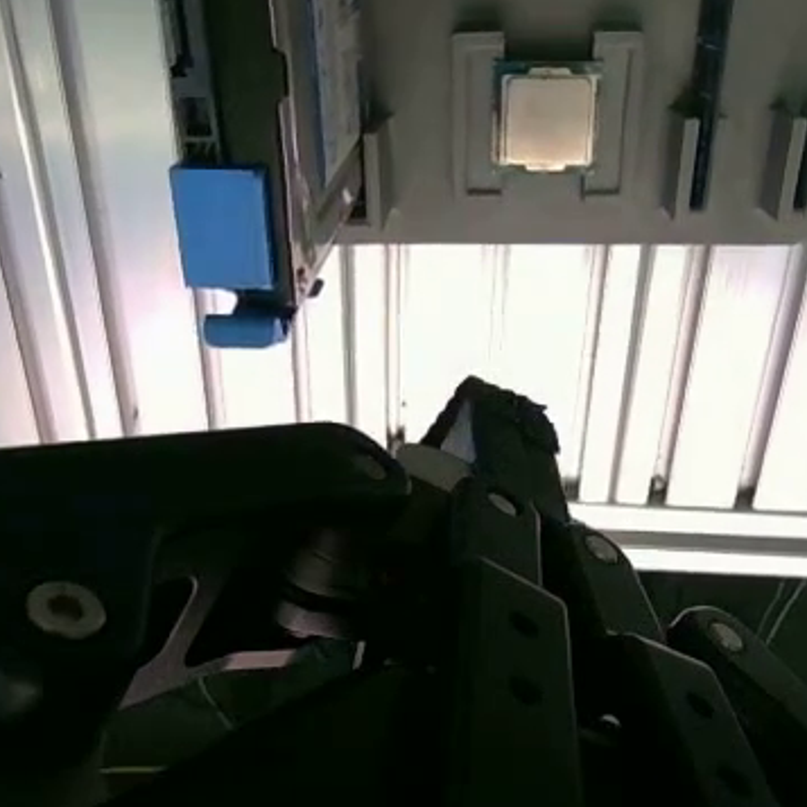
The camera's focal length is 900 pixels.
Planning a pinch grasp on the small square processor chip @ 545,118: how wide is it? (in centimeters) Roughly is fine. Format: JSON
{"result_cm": 3}
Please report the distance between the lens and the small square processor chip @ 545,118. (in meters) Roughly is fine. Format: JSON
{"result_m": 0.31}
